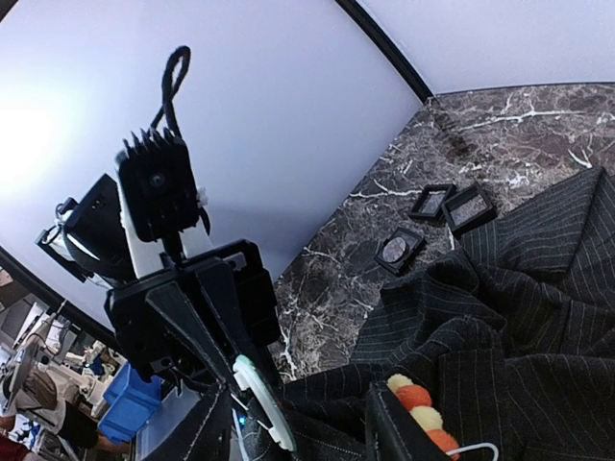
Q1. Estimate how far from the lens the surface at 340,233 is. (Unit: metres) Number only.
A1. 0.673

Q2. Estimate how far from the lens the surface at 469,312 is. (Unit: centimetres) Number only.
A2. 27.4

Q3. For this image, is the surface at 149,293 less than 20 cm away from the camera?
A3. Yes.

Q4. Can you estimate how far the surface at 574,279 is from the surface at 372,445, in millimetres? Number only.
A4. 301

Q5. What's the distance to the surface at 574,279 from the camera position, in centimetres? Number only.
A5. 24.6

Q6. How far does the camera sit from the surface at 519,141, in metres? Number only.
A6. 0.432

